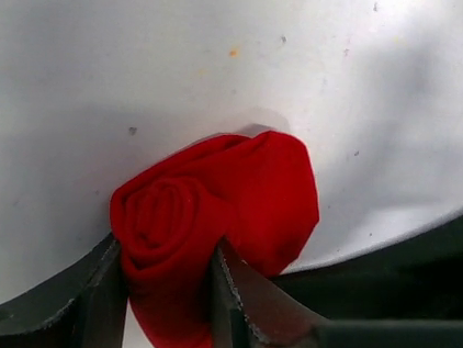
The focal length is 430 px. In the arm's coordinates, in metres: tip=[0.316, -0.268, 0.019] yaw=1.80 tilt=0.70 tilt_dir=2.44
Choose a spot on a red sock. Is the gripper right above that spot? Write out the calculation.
Red sock: at (243, 189)
Where the gripper would land: (169, 238)
Gap right in the picture ≈ 0.027 m
Gap up in the picture ≈ 0.014 m
Picture right, in the arm's axes = (cos(yaw), sin(yaw)) = (cos(1.80), sin(1.80)) = (-0.227, 0.974)
Picture up, in the arm's axes = (-sin(yaw), cos(yaw)) = (-0.974, -0.227)
Move = gap right · picture right + gap up · picture up = 0.027 · (-0.227, 0.974) + 0.014 · (-0.974, -0.227) = (-0.020, 0.023) m
Target = tip + move = (0.316, -0.268) + (-0.020, 0.023) = (0.296, -0.245) m
Distance to move = √((-0.020)² + 0.023²) = 0.030 m
Lined up (within 0.02 m)? 0.030 ≥ 0.02, so no
